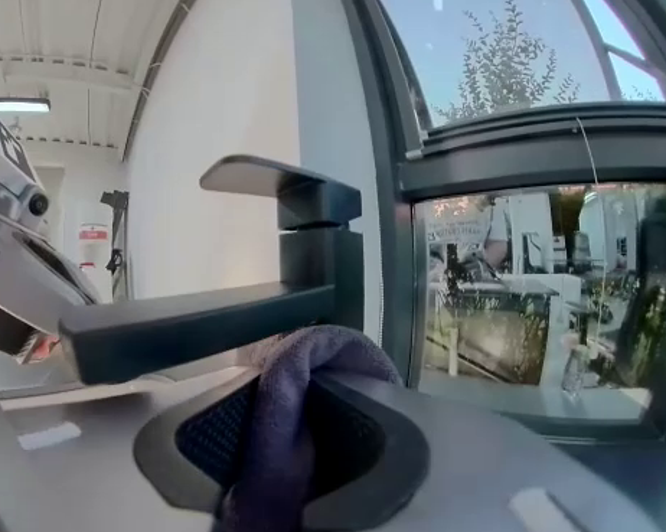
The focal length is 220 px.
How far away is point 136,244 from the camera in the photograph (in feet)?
3.966

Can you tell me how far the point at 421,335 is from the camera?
22.04 inches

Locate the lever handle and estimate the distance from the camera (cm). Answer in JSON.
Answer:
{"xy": [281, 192], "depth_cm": 11.8}

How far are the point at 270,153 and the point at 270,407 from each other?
30.2cm

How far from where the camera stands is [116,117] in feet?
5.666

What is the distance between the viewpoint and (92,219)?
93.4cm

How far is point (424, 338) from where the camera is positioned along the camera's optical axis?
55.6cm

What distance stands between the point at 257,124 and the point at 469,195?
1.481 ft

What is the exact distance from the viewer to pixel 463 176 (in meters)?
0.392

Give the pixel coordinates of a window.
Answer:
(538, 114)

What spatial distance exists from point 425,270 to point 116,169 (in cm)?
469.5

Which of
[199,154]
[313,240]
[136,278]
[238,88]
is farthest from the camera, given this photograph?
[136,278]

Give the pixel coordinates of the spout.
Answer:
(199,319)

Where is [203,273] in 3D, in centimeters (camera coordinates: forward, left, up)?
(41.9, 27.9, -1.7)

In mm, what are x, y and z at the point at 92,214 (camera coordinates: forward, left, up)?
(938, 1657, 371)

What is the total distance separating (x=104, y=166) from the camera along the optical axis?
2266mm

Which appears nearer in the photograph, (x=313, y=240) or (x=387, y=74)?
(x=313, y=240)

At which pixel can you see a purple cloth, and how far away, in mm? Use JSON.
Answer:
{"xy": [276, 451], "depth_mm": 80}

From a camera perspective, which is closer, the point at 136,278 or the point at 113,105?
the point at 136,278

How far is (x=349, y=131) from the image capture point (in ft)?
1.146

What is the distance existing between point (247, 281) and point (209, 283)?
0.150 metres
